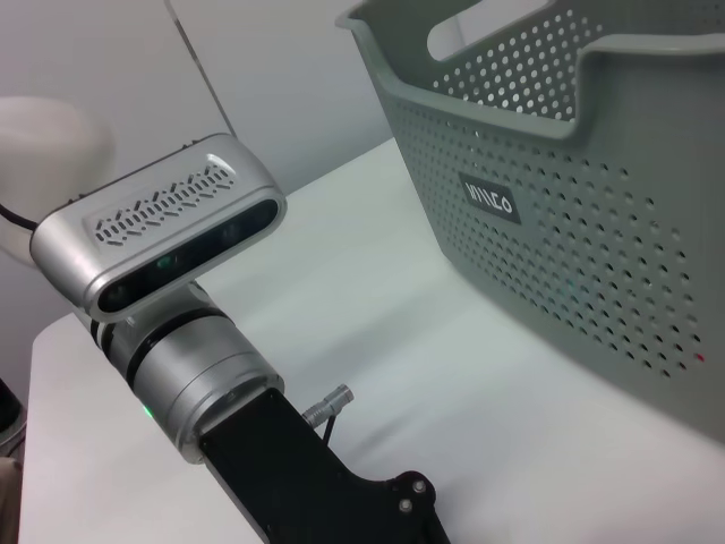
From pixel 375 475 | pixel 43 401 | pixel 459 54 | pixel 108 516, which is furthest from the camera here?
pixel 43 401

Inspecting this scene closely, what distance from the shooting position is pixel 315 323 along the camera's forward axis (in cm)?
54.8

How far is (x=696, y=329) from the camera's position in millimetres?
279

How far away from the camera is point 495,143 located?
1.099ft

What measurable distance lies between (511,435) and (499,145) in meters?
0.156

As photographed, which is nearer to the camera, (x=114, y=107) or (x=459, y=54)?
(x=459, y=54)

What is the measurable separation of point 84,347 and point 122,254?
45.2 cm

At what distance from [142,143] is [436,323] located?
490 millimetres

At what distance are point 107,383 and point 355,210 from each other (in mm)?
286

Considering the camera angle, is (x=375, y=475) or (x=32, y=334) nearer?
(x=375, y=475)

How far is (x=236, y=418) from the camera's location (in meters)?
0.309

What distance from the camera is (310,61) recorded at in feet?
2.736

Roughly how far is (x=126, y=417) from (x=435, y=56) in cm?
57.6

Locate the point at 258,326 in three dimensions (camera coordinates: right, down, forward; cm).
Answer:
(-9.3, 4.4, 57.9)

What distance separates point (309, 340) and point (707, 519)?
308 millimetres

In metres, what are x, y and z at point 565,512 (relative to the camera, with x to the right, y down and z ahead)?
(0.092, 0.111, 0.323)

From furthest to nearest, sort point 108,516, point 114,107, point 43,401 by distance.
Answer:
point 114,107
point 43,401
point 108,516

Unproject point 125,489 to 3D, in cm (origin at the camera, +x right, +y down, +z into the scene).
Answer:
(-16.4, 14.4, 46.6)

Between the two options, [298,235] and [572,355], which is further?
[298,235]

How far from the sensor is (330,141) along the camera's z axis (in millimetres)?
881

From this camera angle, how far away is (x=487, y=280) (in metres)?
0.452

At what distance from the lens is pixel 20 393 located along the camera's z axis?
0.907 metres

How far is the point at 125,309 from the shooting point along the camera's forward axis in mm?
284
